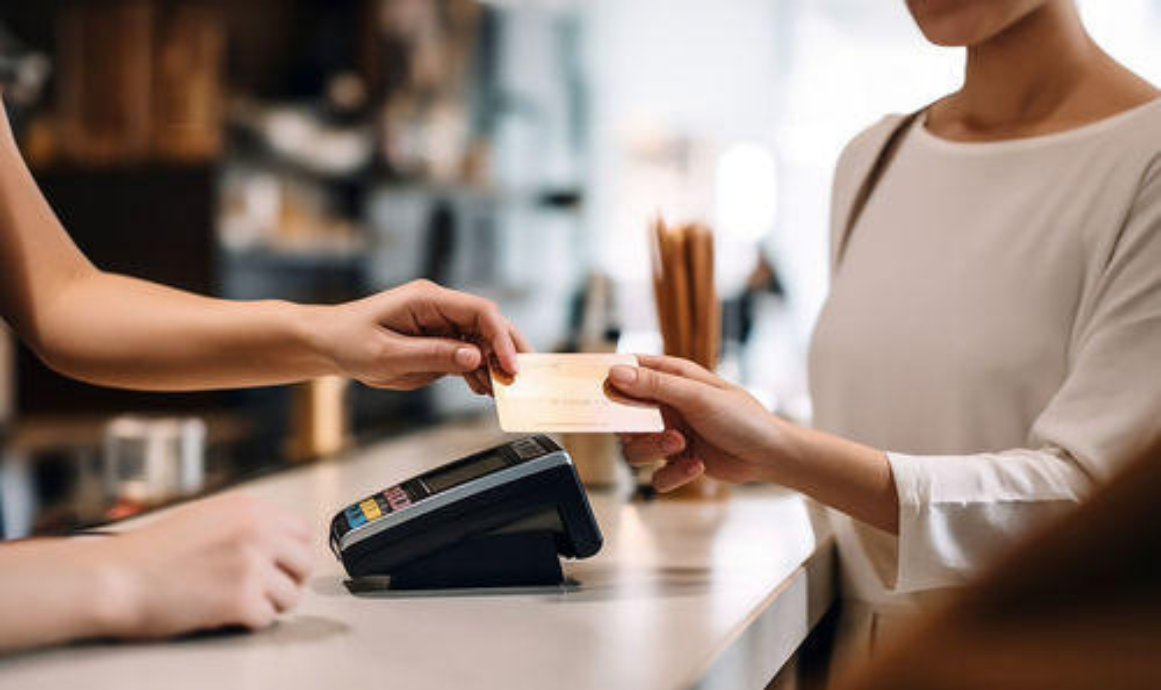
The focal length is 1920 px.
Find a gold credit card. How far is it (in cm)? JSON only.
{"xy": [570, 398], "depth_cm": 98.6}
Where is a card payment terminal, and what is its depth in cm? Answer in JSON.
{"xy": [472, 523], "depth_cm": 94.9}
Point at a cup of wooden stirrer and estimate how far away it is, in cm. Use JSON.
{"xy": [688, 312], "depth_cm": 129.3}
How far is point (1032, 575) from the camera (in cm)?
49.7
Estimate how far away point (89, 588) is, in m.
0.810
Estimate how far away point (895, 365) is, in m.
1.112
